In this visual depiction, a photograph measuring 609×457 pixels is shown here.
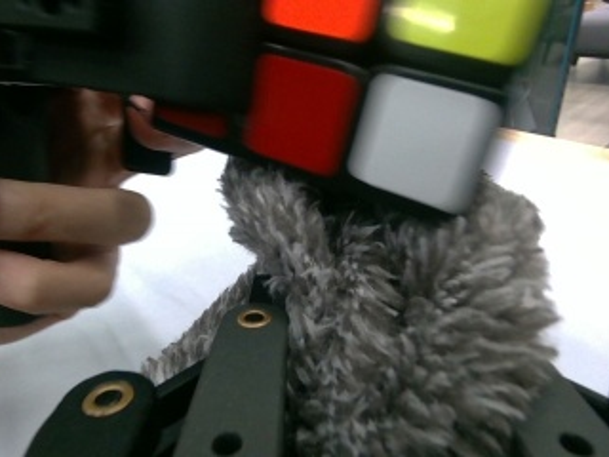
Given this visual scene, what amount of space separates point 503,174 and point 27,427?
399mm

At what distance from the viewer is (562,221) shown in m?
0.306

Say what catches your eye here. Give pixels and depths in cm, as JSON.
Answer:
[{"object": "cube", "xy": [370, 105], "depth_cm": 5.6}, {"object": "cloth", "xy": [400, 315], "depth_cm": 6.8}]

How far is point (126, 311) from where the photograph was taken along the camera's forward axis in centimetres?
27.9

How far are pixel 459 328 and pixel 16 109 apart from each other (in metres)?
0.136

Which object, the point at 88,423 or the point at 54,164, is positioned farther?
the point at 54,164

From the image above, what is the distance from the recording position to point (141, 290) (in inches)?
11.67

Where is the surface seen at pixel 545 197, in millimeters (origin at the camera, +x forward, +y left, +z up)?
(339, -199, 26)

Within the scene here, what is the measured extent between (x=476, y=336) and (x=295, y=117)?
0.042 metres

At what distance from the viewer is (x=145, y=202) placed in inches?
5.69

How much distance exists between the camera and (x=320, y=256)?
74 millimetres

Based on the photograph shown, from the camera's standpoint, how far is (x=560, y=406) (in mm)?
60

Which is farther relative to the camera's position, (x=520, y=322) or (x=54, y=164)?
(x=54, y=164)

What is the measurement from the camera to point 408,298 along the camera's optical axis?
6.8 centimetres

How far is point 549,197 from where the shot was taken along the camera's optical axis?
338 millimetres

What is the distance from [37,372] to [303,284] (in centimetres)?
24.0

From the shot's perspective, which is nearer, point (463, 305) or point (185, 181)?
point (463, 305)

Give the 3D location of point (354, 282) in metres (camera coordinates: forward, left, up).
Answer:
(0.070, -0.009, -0.009)
